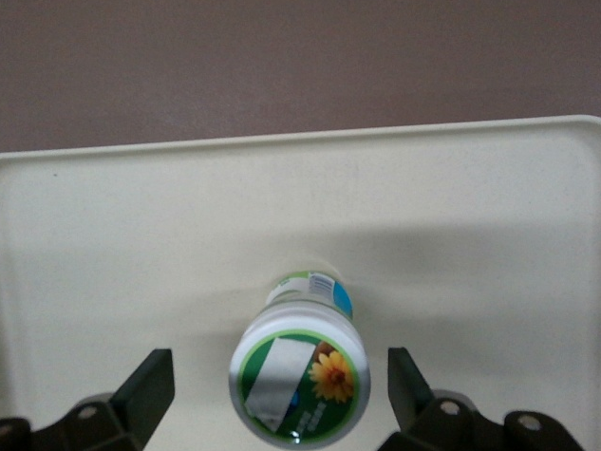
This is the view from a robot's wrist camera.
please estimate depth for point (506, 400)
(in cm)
It's about 21.9 cm away.
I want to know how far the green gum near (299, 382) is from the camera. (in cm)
That's 13.8 cm.
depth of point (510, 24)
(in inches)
The depth is 7.8 in.
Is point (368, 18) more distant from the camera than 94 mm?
Yes.
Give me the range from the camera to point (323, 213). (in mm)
Point (323, 213) sits about 215 mm away.
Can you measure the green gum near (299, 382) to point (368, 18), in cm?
They're about 19.1 cm apart.
